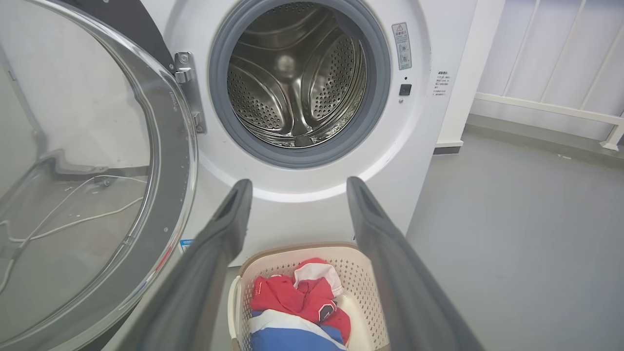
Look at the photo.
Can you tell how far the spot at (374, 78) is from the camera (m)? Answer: around 0.475 metres
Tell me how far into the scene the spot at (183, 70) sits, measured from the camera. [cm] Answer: around 40.2 centimetres
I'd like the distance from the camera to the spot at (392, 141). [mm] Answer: around 541 millimetres
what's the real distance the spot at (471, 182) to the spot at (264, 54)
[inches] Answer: around 40.7 inches
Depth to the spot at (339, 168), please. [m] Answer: around 0.558 metres
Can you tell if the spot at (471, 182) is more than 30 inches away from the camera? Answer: yes
